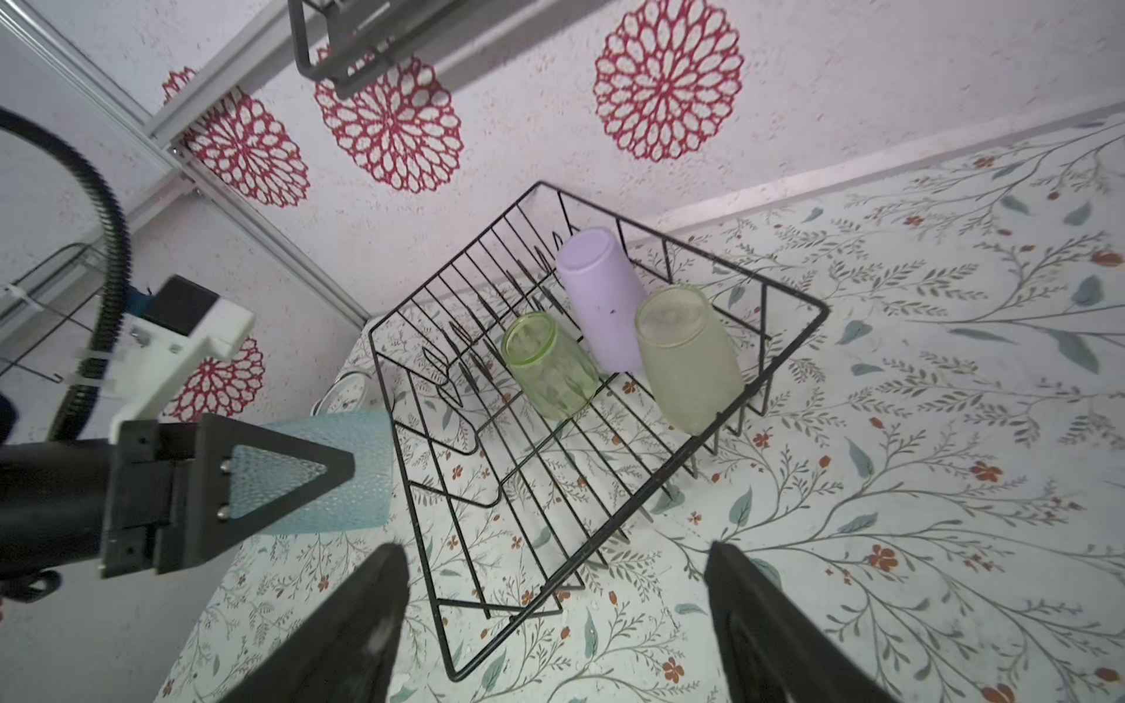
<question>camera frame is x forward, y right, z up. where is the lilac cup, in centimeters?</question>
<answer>[35.8, 4.1, 4.7]</answer>
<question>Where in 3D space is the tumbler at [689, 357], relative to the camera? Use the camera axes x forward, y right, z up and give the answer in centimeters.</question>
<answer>[28.3, 9.4, -1.1]</answer>
